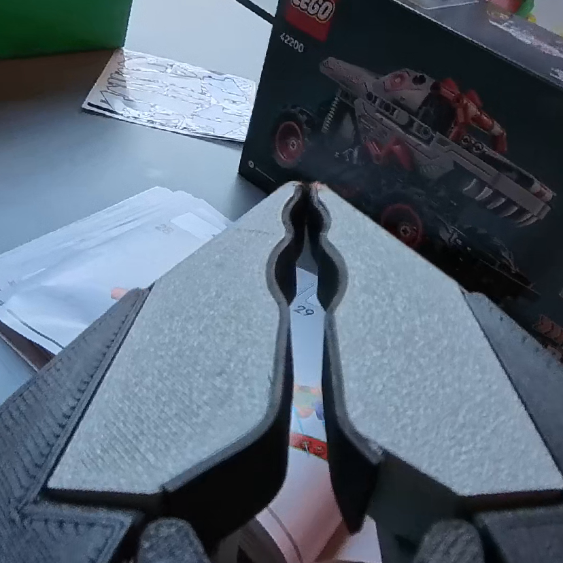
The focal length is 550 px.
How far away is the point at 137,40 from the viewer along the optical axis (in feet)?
1.522

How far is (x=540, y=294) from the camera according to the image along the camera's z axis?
0.258 meters

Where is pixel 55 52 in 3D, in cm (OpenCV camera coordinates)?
(-17.0, -17.6, 40.9)

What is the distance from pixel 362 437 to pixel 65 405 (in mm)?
40

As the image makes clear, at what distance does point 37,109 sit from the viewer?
1.171 ft

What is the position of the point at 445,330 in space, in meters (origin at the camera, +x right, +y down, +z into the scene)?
(0.026, 0.007, 0.088)

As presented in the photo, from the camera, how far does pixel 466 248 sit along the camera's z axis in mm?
274

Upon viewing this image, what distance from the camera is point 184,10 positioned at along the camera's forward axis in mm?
539

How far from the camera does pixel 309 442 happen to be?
0.654 feet

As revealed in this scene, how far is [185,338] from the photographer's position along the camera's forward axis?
88 millimetres

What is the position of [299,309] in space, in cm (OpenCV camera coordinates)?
(0.9, 1.1, 26.2)

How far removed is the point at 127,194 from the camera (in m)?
0.319

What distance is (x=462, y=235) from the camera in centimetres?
27.2
